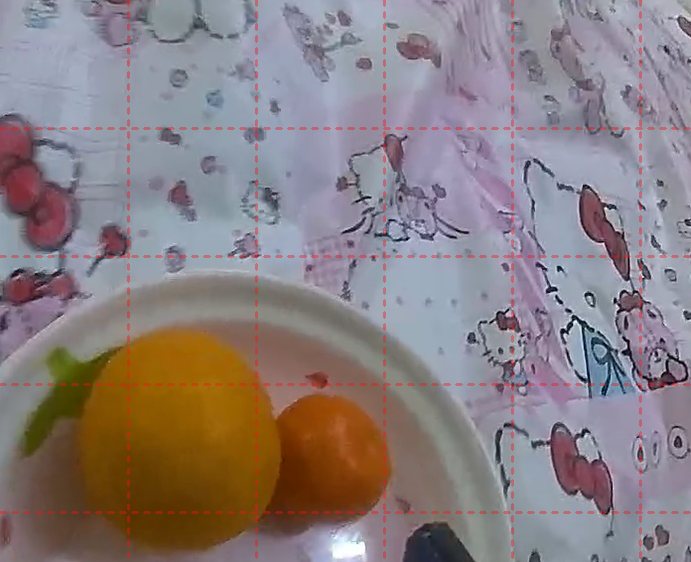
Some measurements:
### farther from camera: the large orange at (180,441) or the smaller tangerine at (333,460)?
smaller tangerine

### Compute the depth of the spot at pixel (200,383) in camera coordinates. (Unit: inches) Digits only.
5.9

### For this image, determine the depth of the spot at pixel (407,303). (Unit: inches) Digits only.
10.5

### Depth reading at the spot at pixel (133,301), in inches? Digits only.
7.3

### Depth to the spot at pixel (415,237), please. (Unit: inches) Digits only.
11.2

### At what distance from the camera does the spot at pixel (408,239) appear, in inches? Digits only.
11.1

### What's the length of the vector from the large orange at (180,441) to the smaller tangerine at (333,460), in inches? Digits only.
2.4

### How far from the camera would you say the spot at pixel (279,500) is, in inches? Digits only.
7.4

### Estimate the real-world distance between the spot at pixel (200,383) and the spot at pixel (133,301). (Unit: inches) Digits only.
2.0

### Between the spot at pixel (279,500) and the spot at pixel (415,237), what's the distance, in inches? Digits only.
5.6

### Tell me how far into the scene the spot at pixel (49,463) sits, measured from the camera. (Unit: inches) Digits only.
6.3

